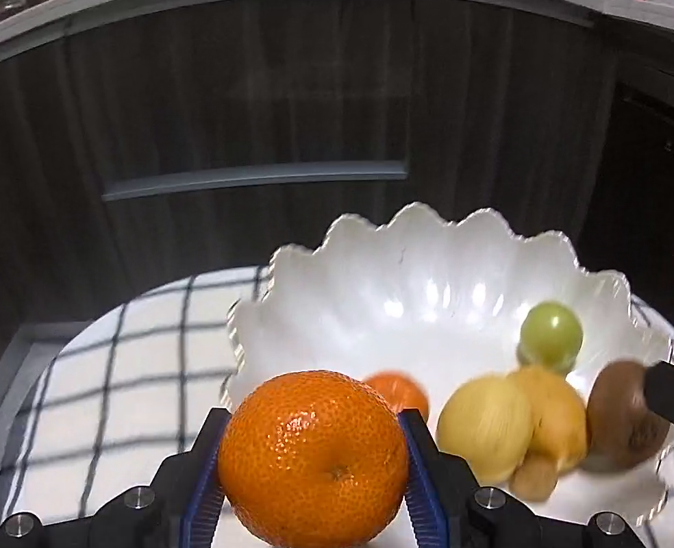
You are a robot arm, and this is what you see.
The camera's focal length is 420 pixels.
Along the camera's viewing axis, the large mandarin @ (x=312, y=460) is 81 mm out.
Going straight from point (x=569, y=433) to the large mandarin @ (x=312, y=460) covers 188 mm.
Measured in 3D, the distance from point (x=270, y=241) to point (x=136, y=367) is 550 mm.
